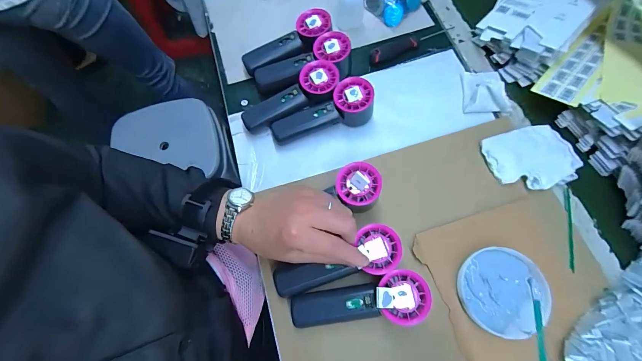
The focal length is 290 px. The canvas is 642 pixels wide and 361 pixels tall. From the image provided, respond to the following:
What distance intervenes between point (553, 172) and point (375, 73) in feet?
0.975

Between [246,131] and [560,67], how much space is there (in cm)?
49.3

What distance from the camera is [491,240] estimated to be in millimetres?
380

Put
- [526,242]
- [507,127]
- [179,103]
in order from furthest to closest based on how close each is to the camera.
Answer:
[179,103], [507,127], [526,242]

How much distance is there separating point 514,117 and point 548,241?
0.189 m

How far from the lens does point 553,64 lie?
442 millimetres

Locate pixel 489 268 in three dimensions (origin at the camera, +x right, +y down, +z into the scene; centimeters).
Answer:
(21.1, 11.0, 35.9)

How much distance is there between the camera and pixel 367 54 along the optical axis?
492mm

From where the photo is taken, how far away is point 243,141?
45.1cm

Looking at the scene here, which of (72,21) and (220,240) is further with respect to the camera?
(72,21)

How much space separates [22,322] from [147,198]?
0.195 m

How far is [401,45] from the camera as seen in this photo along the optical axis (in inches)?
19.50

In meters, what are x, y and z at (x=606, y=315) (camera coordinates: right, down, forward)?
(0.327, 0.155, 0.331)

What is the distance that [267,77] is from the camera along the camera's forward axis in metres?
0.459

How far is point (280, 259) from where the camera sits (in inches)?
12.37

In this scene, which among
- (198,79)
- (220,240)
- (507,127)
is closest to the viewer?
(220,240)

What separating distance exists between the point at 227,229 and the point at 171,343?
12.3 cm

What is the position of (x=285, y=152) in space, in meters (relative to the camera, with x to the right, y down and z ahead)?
(-0.056, -0.044, 0.445)

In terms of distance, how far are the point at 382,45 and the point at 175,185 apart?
1.279ft

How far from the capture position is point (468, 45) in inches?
19.92

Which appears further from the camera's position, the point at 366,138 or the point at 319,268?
the point at 366,138

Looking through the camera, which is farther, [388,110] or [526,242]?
[388,110]

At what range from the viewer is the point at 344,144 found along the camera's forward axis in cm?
44.0
